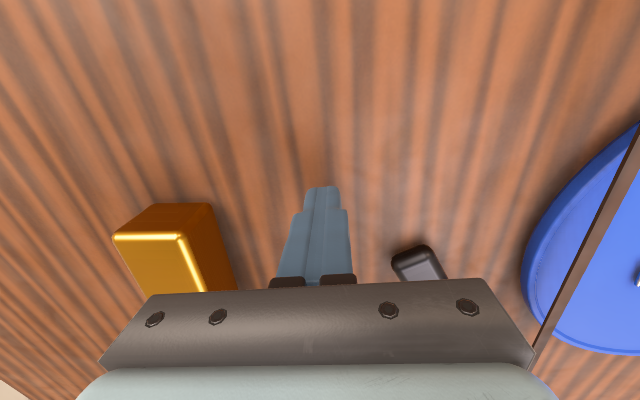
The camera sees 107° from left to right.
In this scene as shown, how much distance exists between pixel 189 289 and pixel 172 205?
0.062m

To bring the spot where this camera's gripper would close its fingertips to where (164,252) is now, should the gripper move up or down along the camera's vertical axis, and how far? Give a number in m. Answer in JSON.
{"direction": "down", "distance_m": 0.029}

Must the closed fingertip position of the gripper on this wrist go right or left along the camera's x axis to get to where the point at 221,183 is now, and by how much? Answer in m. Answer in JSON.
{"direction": "left", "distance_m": 0.076}

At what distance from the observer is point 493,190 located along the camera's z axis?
0.167m

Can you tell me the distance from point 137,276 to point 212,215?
6.2cm

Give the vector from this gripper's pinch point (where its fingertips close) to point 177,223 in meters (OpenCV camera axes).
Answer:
(-0.095, 0.011, 0.001)

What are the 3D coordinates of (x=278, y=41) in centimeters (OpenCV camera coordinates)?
(-2.3, -8.7, 13.1)

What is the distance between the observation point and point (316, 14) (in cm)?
12.5

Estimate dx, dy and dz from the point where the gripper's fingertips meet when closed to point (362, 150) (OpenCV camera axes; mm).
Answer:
(25, -37, 5)

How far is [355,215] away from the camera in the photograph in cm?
18.3

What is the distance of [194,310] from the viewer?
0.065m

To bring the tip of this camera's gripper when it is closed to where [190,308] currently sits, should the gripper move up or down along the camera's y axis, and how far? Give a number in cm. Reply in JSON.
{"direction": "down", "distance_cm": 2.6}

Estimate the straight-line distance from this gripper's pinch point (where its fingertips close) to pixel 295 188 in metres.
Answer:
0.032

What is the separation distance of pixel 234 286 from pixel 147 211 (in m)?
0.095

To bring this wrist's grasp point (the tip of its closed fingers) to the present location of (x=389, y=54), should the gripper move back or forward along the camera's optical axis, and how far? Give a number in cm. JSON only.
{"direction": "back", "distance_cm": 2.2}

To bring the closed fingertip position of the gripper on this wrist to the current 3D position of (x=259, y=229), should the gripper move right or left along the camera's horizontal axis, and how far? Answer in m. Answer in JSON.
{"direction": "left", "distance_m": 0.053}

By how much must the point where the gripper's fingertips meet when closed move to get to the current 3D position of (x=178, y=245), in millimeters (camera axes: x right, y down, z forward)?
(-91, 24, -6)

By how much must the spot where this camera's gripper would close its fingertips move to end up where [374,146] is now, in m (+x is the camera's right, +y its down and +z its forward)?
(0.032, -0.039, 0.003)

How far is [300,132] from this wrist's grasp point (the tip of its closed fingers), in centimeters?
5.0

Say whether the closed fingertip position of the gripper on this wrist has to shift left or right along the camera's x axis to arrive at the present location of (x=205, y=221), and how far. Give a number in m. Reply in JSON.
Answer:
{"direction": "left", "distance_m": 0.085}
